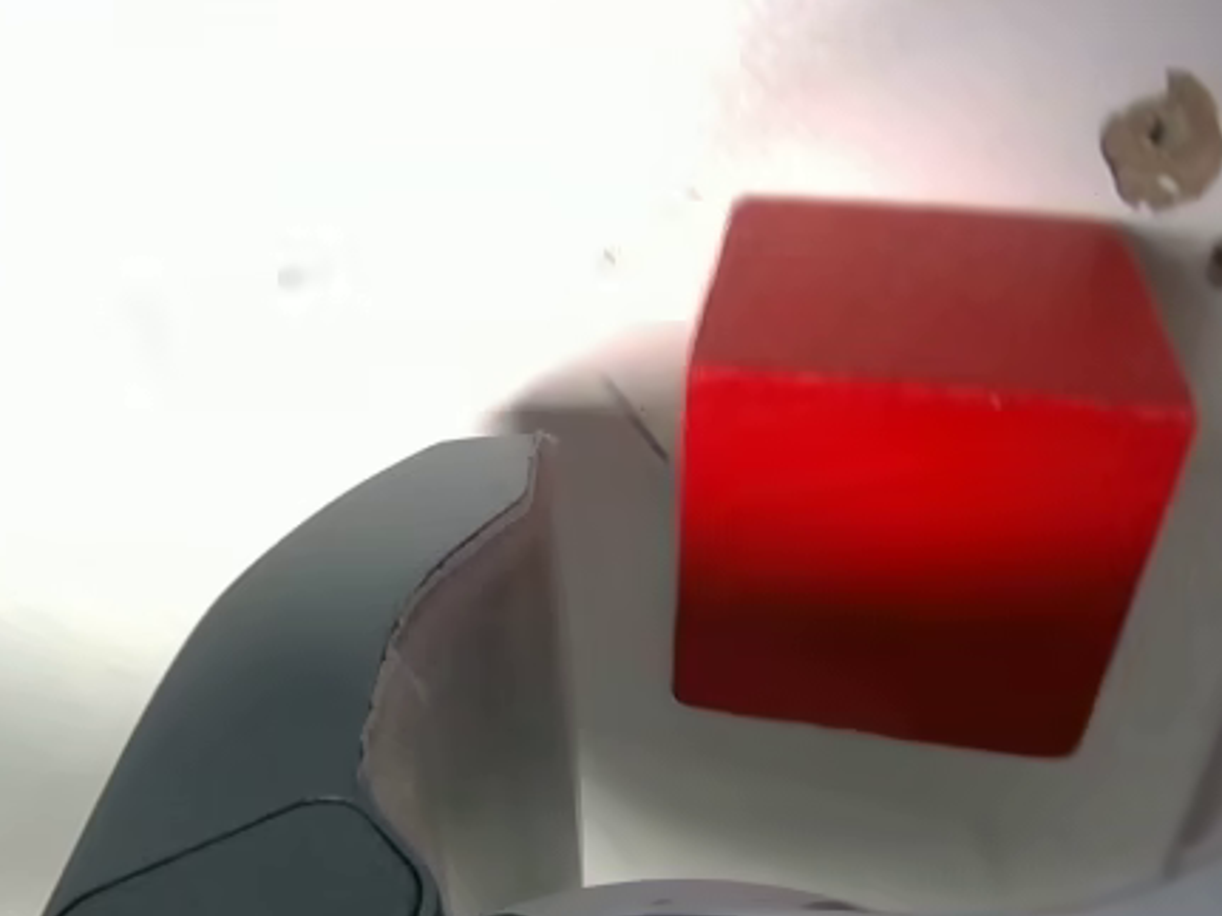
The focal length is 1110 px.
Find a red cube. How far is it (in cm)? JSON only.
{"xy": [937, 421], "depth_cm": 8.9}
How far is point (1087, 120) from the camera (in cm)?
10.8
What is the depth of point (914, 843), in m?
0.18
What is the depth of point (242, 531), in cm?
17.1
